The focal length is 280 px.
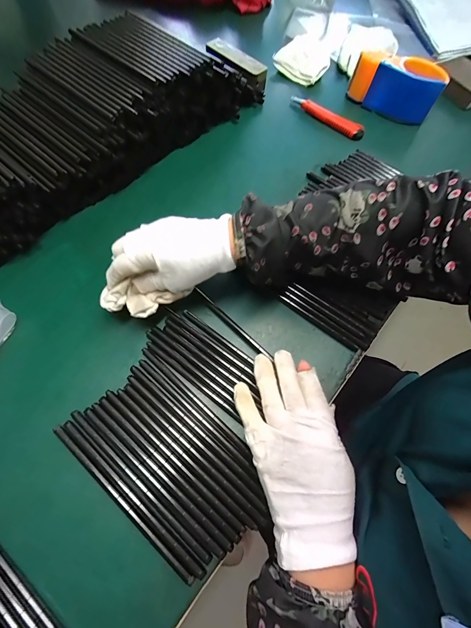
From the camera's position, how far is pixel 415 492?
19.2 centimetres

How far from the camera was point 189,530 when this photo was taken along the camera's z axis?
9.25 inches

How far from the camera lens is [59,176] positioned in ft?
1.066

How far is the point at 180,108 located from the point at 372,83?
0.314m

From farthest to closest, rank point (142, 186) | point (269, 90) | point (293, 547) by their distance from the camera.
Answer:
1. point (269, 90)
2. point (142, 186)
3. point (293, 547)

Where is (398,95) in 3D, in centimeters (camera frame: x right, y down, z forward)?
(26.5, -35.4, 45.8)

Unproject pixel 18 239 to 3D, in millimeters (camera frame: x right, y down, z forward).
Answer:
(-248, -85, 323)

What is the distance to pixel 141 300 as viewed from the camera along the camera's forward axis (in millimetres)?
287

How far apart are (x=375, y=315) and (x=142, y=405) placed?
0.268m

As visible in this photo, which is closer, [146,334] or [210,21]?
[146,334]

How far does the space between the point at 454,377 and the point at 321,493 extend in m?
0.140

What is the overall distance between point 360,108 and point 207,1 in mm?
404

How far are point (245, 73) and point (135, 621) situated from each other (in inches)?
27.30

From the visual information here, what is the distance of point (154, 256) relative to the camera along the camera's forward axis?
249 mm

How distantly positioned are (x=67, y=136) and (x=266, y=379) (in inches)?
14.82

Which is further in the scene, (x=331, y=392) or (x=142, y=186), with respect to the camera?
(x=142, y=186)

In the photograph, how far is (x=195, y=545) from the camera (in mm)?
232

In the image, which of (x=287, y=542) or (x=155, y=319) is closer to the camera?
(x=287, y=542)

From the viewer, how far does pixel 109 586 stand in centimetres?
22.2

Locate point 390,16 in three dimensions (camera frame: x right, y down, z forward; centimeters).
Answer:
(35.4, -68.0, 64.5)

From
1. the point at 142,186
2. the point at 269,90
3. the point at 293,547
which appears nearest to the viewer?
the point at 293,547

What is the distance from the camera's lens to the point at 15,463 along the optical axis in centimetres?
25.3

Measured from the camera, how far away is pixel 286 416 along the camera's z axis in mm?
249
